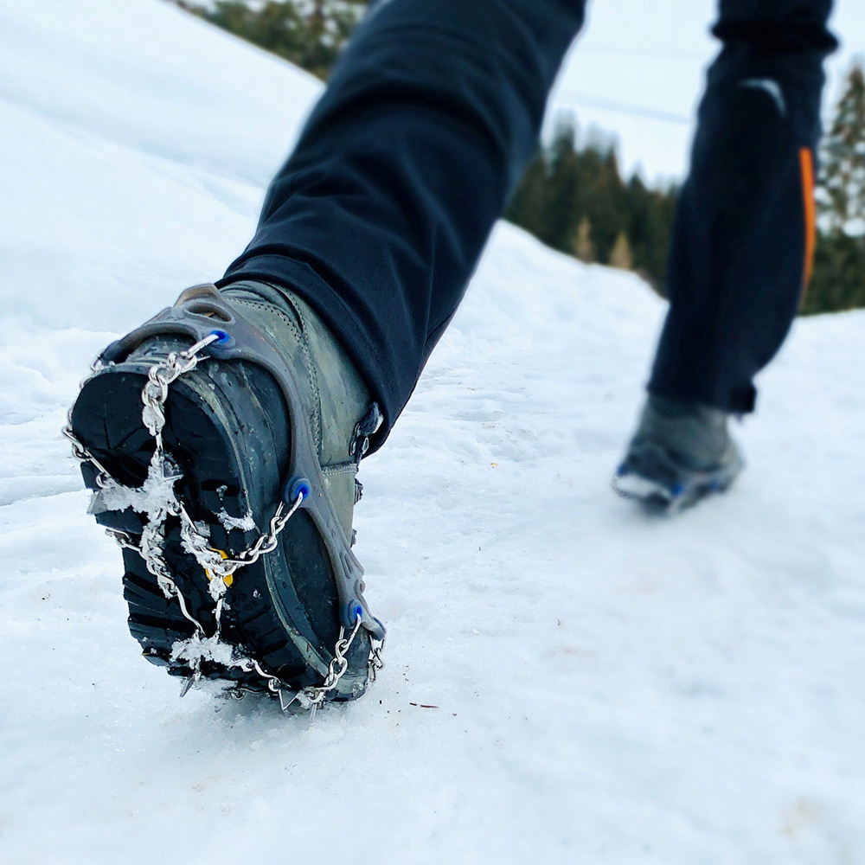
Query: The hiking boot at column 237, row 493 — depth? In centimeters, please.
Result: ~76.3 cm
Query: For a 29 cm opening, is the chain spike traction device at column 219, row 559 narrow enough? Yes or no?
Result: Yes
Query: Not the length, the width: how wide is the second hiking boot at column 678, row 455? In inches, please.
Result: ~4.7 in
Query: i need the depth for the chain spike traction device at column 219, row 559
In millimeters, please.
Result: ~780 mm
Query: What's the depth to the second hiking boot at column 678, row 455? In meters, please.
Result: ~1.132 m
